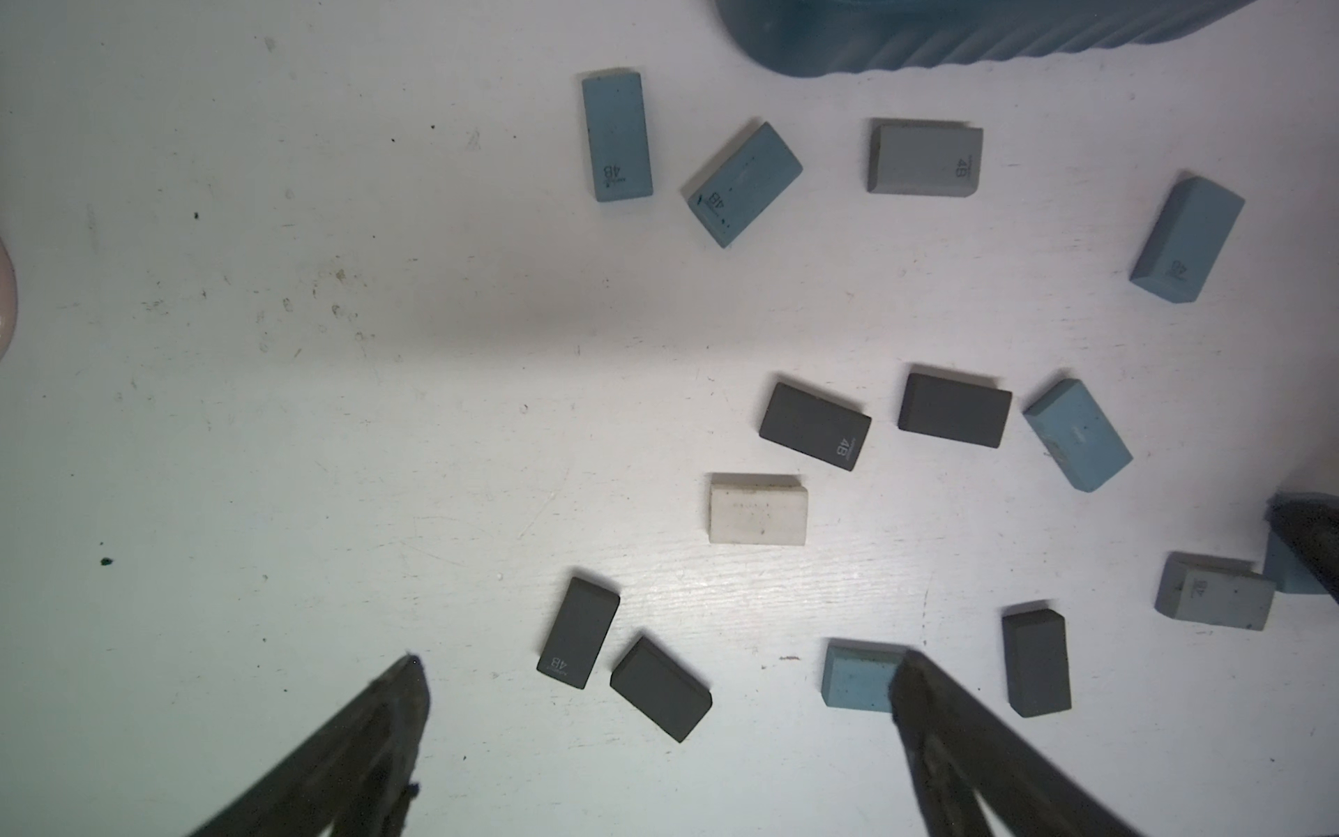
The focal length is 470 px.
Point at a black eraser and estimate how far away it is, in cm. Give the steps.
Location: (648, 678)
Edge pixels: (623, 657), (700, 720)
Apparent size = √((700 - 623)² + (720 - 657)²) = 99 px
Actual size ≈ 4.7 cm
Depth = focal length · actual size / apparent size = 470 · 4.7 / 99 = 22.3 cm
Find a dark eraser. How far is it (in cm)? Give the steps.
Location: (806, 423)
Edge pixels: (767, 408), (862, 444)
Apparent size = √((862 - 767)² + (444 - 408)²) = 102 px
Actual size ≈ 4.5 cm
Depth = focal length · actual size / apparent size = 470 · 4.5 / 102 = 20.7 cm
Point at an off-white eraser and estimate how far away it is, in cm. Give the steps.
Location: (755, 513)
Edge pixels: (710, 513), (806, 515)
Apparent size = √((806 - 710)² + (515 - 513)²) = 96 px
Actual size ≈ 4.4 cm
Depth = focal length · actual size / apparent size = 470 · 4.4 / 96 = 21.5 cm
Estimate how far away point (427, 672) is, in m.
0.230
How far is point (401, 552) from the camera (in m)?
0.223
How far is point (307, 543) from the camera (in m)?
0.222
